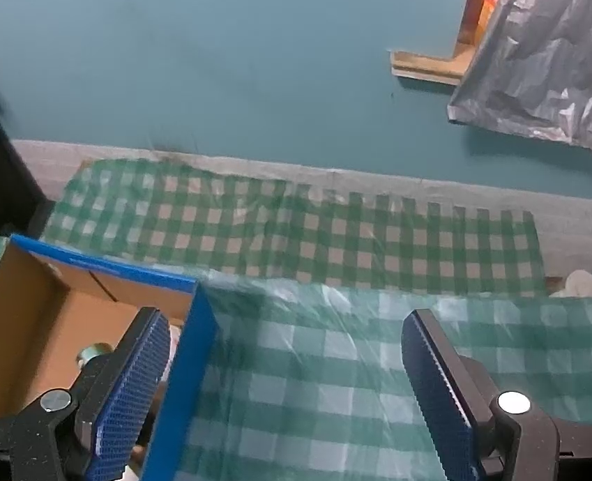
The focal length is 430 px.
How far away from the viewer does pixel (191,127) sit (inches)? Somewhere near 35 inches.
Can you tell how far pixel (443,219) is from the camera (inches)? It's roughly 36 inches from the lens.
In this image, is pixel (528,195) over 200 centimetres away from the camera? nope
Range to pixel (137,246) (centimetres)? Looks like 91 centimetres.
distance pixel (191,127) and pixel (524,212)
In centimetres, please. It comes to 78 centimetres.
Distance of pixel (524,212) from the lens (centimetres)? Approximately 90 centimetres.
